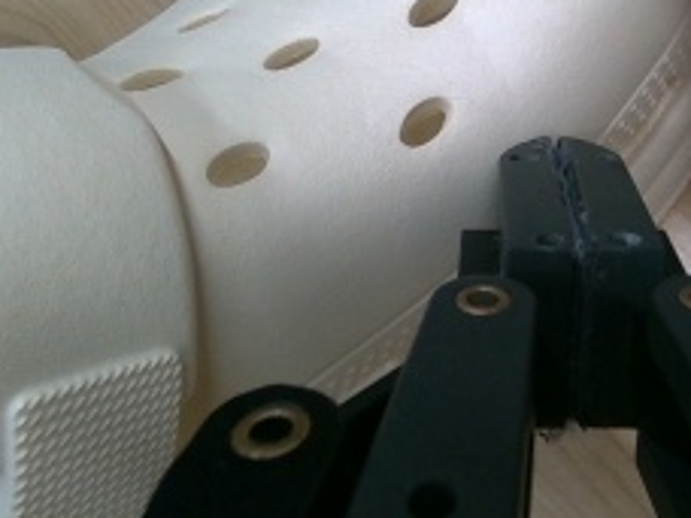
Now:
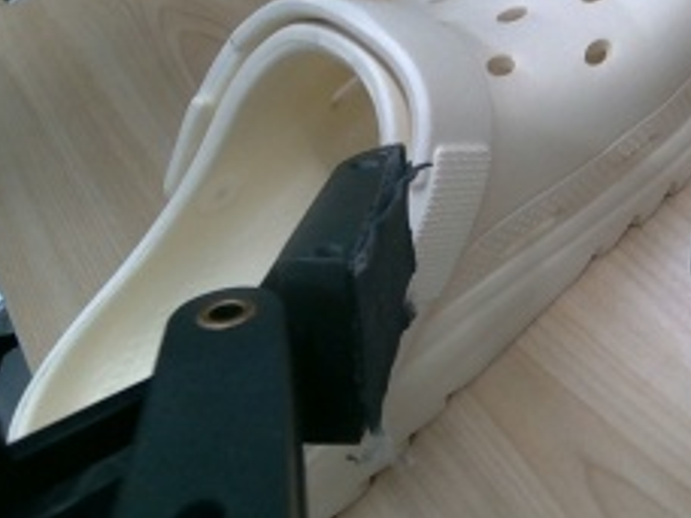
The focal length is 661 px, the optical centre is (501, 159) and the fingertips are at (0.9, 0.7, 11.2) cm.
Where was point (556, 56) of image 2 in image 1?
[348, 133]
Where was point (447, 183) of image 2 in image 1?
[57, 452]
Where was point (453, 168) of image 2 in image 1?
[68, 422]
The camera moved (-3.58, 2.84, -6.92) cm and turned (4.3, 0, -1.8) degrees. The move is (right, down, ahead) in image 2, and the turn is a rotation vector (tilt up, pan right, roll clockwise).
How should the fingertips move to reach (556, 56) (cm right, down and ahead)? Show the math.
In image 1: (348, 133)
Lens distortion: small
Without the rotation = (348, 133) rotated by (-4.3, 0, 1.8) degrees = (348, 178)
Parallax in x = 348 − 556 = -208 px
Pixels from centre = 348 − 501 = -153 px
Depth = (focal length × move right − pixels from centre × move ahead) / parallax = (661 × (-3.58) − (-153) × (-6.92)) / (-208) = (-2366.38 − 1058.76) / (-208) = -3425.14 / (-208) = 16.5 cm
Right of the camera = (x − centre x) × depth / focal length = (556 − 501) × 16.5 / 661 = 1.4 cm
Down from the camera = (y − centre y) × depth / focal length = (56 − 159) × 16.5 / 661 = -2.6 cm
Offset = (right, down, depth) − fingertips = (1.4, -2.6, 16.5) − (0.9, 0.7, 11.2) = (0.5, -3.3, 5.3) cm
Between the fingers? no
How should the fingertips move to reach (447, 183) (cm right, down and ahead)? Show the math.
In image 1: (57, 452)
Lens distortion: small
Without the rotation = (57, 452) rotated by (-4.3, 0, 1.8) degrees = (31, 499)
Parallax in x = 31 − 447 = -416 px
Pixels from centre = 31 − 501 = -470 px
Depth = (focal length × move right − pixels from centre × move ahead) / parallax = (661 × (-3.58) − (-470) × (-6.92)) / (-416) = (-2366.38 − 3252.4) / (-416) = -5618.78 / (-416) = 13.5 cm
Right of the camera = (x − centre x) × depth / focal length = (447 − 501) × 13.5 / 661 = -1.1 cm
Down from the camera = (y − centre y) × depth / focal length = (183 − 159) × 13.5 / 661 = 0.5 cm
Offset = (right, down, depth) − fingertips = (-1.1, 0.5, 13.5) − (0.9, 0.7, 11.2) = (-2.0, -0.2, 2.3) cm
Between the fingers? no
